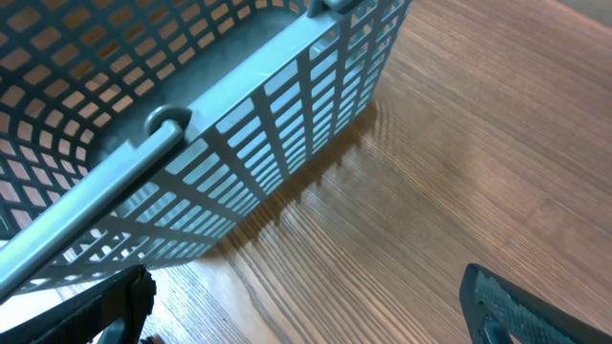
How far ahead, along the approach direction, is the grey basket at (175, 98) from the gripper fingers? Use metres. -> The grey basket at (175, 98) is 0.369 m ahead.
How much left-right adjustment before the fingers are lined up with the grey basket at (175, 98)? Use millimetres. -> 186 mm left to line up with the grey basket at (175, 98).
